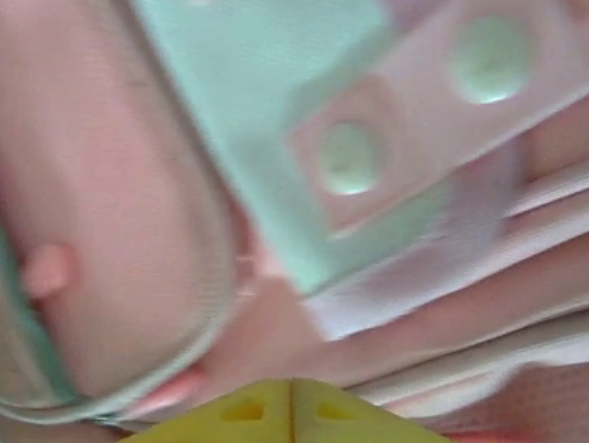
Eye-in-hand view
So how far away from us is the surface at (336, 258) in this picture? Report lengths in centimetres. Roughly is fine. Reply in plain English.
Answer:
The distance from the camera to the surface at (336, 258) is 13 cm.
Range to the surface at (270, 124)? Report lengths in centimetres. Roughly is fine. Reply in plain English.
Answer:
In camera coordinates, the surface at (270, 124) has a depth of 13 cm.
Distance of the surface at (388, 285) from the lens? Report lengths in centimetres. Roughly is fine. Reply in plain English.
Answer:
Looking through the camera, the surface at (388, 285) is about 13 cm away.
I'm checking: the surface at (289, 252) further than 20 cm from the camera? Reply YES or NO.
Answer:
NO.
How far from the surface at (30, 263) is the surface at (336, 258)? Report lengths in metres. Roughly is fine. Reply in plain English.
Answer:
As the crow flies, the surface at (336, 258) to the surface at (30, 263) is 0.11 m.
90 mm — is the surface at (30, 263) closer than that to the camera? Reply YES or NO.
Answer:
NO.
